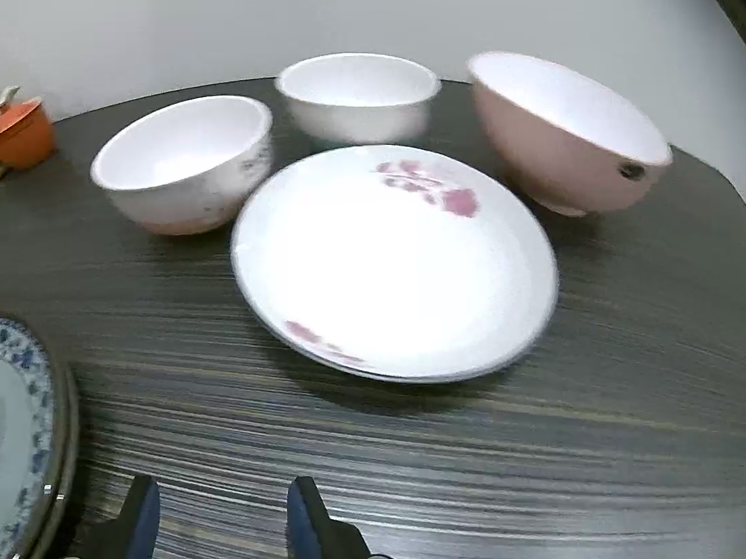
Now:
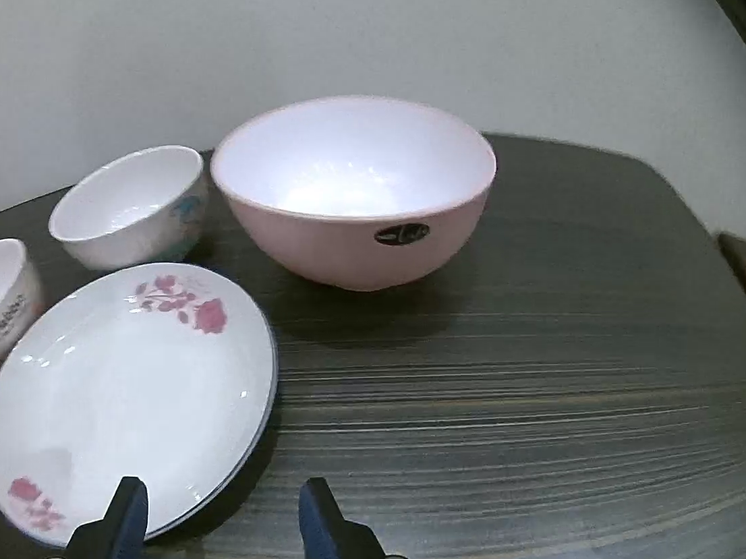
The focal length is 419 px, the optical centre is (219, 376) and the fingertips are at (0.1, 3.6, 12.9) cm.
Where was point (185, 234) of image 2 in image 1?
[420, 133]
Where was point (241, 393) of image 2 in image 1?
[513, 280]
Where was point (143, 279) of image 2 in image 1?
[387, 158]
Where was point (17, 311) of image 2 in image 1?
[263, 157]
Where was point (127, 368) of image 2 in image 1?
[385, 233]
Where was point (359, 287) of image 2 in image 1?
[571, 207]
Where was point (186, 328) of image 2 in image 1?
[435, 209]
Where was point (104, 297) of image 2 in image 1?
[353, 164]
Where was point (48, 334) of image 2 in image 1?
[304, 185]
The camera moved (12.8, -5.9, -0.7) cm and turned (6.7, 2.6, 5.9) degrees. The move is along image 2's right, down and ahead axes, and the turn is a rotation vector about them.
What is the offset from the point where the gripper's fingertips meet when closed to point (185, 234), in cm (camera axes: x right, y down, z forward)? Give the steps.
Match in image 1: (420, 133)
Lens distortion: too large to triangulate
Depth by eye ~ 24.8 cm
Right of the camera ~ -2.1 cm
Down from the camera ~ -8.8 cm
From the fingertips = (right, down, depth) - fingertips = (-2.1, -8.8, 24.8) - (0.1, 3.6, 12.9) = (-2.2, -12.4, 11.9) cm
Between the fingers? no
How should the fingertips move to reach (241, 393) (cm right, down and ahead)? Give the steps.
Match in image 1: (513, 280)
Lens distortion: too large to triangulate
Depth by eye ~ 18.7 cm
Right of the camera = (x - centre x) * depth / focal length = (241 - 219) * 18.7 / 419 = 1.0 cm
Down from the camera = (y - centre y) * depth / focal length = (393 - 376) * 18.7 / 419 = 0.8 cm
From the fingertips = (right, down, depth) - fingertips = (1.0, 0.8, 18.7) - (0.1, 3.6, 12.9) = (0.9, -2.8, 5.8) cm
Between the fingers? no
